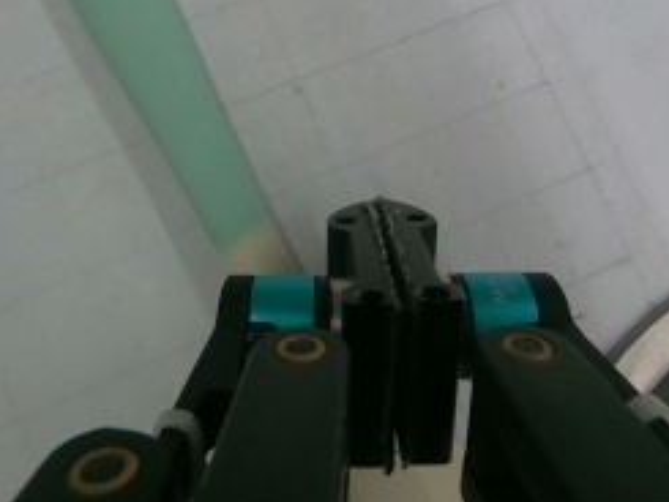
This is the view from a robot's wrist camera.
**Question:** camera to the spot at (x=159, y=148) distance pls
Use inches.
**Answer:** 4.4 in

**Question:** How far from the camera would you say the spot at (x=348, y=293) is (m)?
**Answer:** 0.072 m

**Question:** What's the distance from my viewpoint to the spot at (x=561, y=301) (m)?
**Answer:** 0.075 m

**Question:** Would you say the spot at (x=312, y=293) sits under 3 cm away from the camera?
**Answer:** No

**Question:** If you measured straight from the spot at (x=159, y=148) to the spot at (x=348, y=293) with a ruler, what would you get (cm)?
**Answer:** 5.8 cm

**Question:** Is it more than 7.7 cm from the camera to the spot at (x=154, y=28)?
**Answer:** Yes

